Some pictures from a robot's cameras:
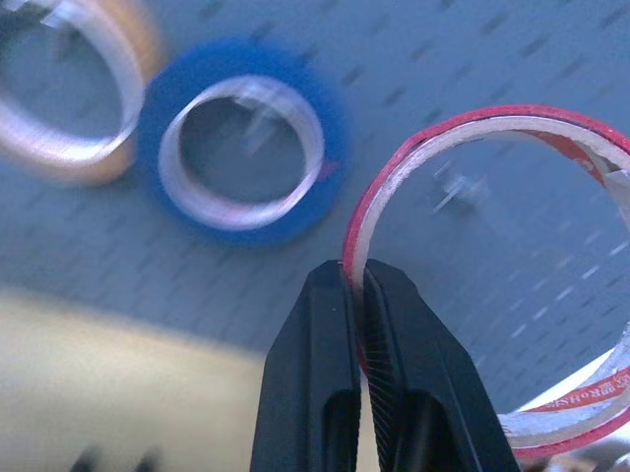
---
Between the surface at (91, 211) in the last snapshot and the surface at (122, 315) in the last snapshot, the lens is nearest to the surface at (91, 211) in the last snapshot.
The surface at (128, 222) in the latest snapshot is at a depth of 0.241 m.
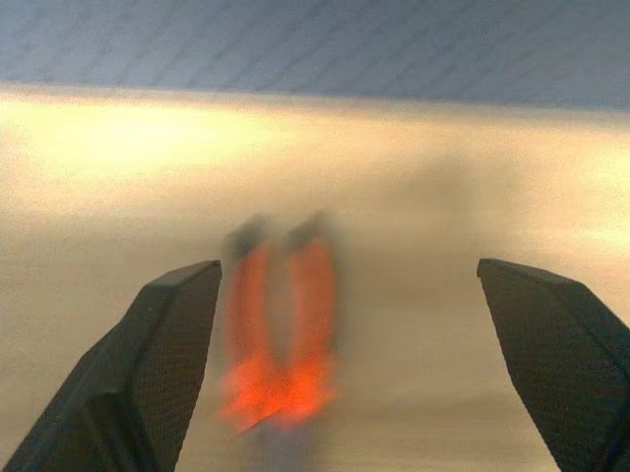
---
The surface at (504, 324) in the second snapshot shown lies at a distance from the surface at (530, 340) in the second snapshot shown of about 0.011 m.
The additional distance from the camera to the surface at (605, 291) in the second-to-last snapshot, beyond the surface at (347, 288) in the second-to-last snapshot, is 0.204 m.
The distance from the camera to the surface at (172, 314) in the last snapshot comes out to 0.071 m.
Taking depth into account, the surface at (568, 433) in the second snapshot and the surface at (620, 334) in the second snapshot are 0.021 m apart.
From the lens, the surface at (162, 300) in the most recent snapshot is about 0.072 m away.
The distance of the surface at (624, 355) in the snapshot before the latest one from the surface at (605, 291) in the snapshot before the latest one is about 0.236 m.
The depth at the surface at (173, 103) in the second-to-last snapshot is 0.178 m.
